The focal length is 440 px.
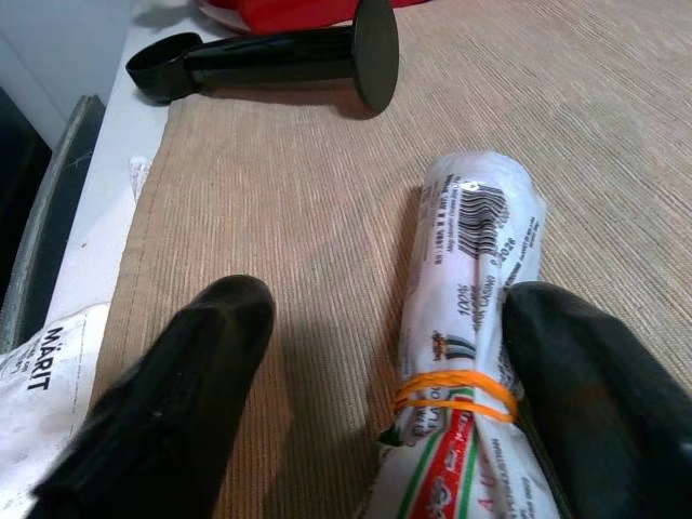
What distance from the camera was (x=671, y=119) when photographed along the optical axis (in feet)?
0.544

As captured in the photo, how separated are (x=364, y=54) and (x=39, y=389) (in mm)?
170

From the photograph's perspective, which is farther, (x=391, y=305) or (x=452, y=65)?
(x=452, y=65)

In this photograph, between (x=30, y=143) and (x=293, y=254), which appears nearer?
(x=293, y=254)

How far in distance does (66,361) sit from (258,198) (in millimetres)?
87

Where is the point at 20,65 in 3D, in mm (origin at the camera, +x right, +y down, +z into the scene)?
(-333, -199, 446)

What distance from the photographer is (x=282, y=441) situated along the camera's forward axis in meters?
0.107

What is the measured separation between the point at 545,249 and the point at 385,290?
5.1 cm

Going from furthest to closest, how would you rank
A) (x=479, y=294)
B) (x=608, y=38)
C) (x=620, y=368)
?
1. (x=608, y=38)
2. (x=479, y=294)
3. (x=620, y=368)

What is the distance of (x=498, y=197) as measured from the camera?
115 millimetres

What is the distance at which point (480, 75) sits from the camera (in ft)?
0.698

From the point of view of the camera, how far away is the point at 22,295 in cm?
25.5

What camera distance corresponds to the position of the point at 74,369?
0.136 m

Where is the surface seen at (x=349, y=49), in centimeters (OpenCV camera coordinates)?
(0.1, -8.8, 18.3)

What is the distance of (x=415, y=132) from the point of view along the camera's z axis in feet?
0.626

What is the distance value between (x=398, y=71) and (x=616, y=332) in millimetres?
195

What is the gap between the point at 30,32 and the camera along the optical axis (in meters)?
0.437
